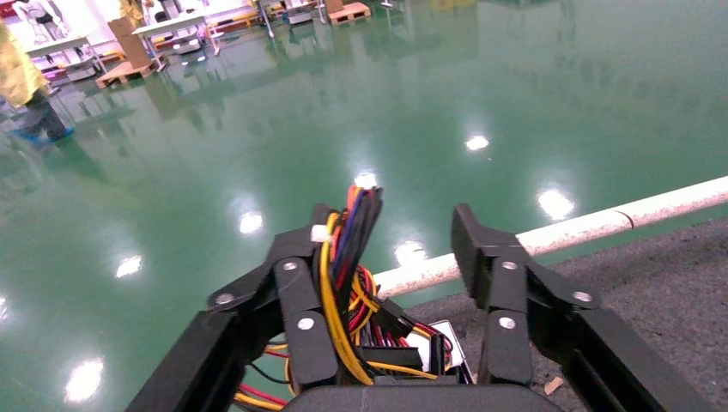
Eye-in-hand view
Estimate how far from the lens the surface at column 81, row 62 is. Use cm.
620 cm from the camera.
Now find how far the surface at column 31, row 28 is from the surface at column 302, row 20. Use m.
approx 4.21 m
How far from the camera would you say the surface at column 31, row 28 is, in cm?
That's 568 cm.
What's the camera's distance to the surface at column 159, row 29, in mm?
Roughly 5963 mm.
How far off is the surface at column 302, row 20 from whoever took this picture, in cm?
Estimated at 701 cm.
